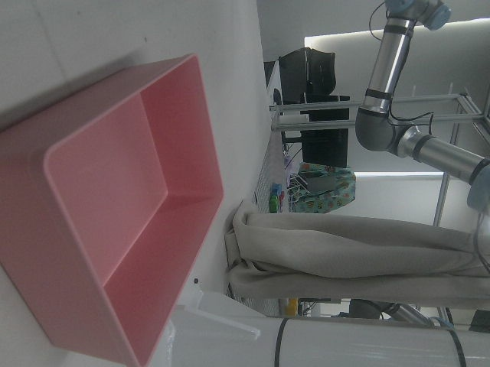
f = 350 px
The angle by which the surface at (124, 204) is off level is 0 degrees.
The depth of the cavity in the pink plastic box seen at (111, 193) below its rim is 10 cm.
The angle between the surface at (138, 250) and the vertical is 2 degrees.
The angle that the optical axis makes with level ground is 14 degrees.
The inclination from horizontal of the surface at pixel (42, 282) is 86 degrees.
